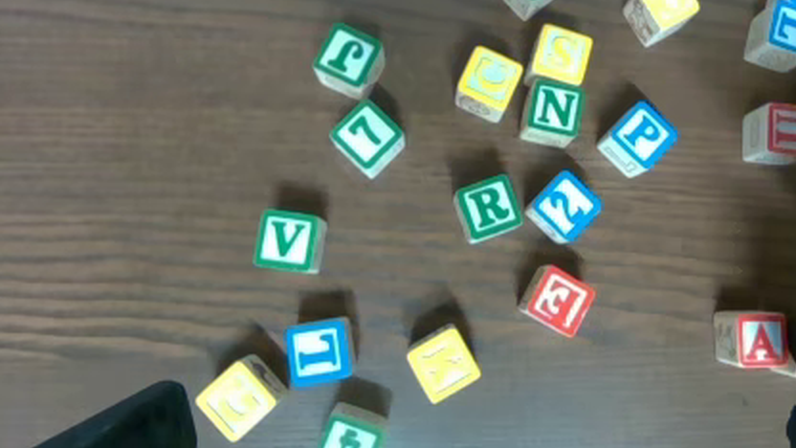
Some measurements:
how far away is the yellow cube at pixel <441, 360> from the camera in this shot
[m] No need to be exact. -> Its depth is about 0.33 meters.
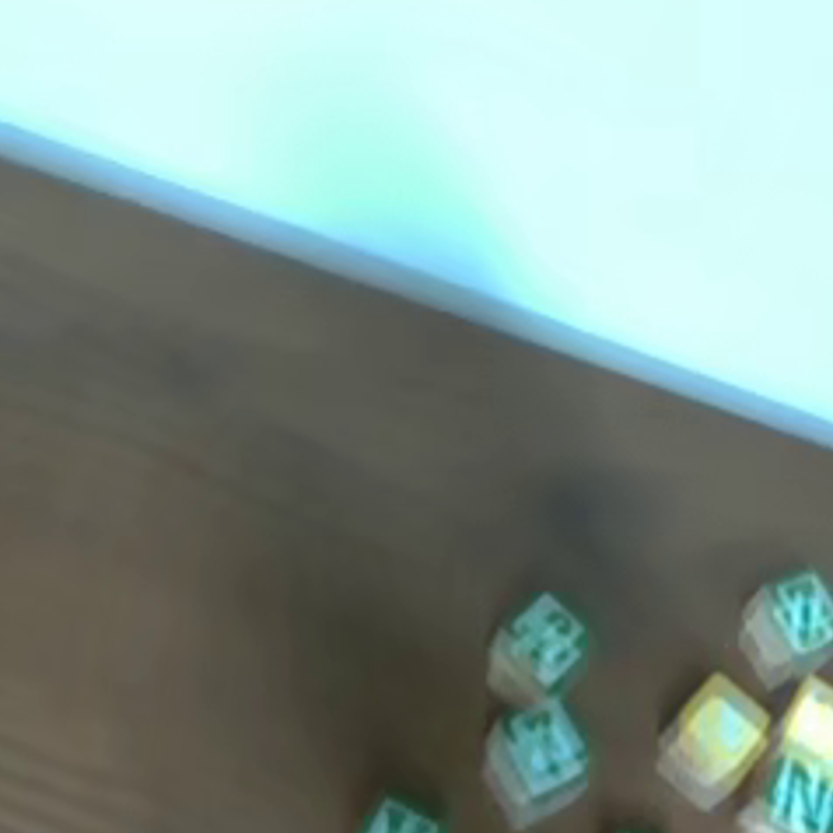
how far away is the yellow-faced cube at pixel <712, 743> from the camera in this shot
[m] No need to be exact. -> Its depth is about 0.46 meters.
